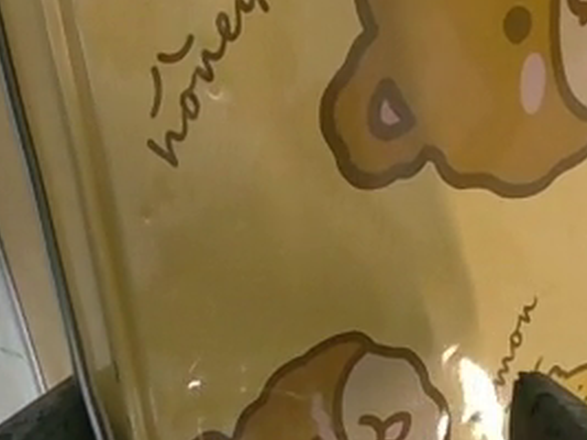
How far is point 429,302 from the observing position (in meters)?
0.147

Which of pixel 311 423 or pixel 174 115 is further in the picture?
pixel 311 423

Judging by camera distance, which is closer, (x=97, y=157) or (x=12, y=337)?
(x=97, y=157)

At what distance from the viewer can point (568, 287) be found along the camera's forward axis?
0.541ft

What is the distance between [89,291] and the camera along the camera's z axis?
12.0cm

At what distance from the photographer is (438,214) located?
0.144 meters

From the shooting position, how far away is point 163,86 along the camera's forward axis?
11.5cm

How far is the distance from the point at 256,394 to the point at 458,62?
0.184 ft

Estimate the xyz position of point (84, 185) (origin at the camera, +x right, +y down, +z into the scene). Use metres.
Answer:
(-0.025, -0.004, 0.113)

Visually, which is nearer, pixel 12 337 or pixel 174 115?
pixel 174 115

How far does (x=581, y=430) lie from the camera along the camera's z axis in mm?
110

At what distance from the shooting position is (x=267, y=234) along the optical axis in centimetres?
12.7

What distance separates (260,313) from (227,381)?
10mm

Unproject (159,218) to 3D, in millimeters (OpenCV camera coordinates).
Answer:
(-17, 0, 118)

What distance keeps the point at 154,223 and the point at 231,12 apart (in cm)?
2.7

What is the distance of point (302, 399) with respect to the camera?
0.138 metres

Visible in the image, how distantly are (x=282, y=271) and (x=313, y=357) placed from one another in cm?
1.5

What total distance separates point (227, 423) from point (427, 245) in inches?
1.59

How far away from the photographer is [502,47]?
0.468ft

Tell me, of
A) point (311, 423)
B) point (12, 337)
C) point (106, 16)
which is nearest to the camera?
point (106, 16)

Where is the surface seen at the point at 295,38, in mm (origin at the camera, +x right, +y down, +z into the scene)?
(0, -23, 123)

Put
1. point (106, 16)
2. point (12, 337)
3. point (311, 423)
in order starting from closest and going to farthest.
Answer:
point (106, 16)
point (311, 423)
point (12, 337)
